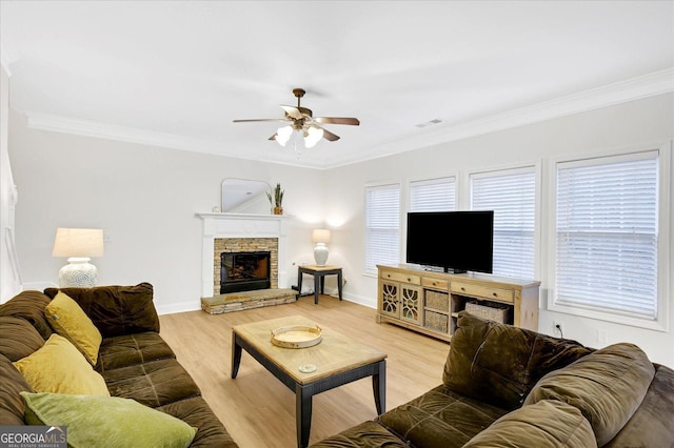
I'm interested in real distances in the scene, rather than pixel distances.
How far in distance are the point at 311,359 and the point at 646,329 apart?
3.01m

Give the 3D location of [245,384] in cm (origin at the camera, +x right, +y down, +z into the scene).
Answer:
(-78, 138, 283)

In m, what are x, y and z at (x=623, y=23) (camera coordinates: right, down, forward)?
(1.88, -1.31, 2.16)

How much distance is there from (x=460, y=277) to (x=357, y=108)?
225 cm

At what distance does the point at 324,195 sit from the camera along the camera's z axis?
6781 millimetres

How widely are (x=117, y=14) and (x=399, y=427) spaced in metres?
2.94

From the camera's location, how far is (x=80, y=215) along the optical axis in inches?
173

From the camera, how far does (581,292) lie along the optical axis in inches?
130

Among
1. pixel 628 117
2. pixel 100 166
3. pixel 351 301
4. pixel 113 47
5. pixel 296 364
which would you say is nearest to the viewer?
pixel 296 364

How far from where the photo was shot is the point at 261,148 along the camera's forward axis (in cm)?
568

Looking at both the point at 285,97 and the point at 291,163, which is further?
the point at 291,163

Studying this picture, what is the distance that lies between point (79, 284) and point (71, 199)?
1.47m

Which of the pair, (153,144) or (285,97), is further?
(153,144)

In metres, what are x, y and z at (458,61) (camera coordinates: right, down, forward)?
(0.99, -1.32, 2.67)

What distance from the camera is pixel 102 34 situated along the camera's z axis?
2354 mm

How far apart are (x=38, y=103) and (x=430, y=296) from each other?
199 inches

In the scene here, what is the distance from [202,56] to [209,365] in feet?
9.17

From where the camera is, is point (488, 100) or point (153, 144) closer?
point (488, 100)

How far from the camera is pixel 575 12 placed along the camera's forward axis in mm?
2057

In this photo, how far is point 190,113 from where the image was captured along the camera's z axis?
3949 millimetres

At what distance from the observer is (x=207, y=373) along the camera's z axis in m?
3.03

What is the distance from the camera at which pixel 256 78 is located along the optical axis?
9.80 ft

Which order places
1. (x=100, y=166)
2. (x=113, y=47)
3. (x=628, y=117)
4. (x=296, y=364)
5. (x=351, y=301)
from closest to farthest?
(x=296, y=364), (x=113, y=47), (x=628, y=117), (x=100, y=166), (x=351, y=301)
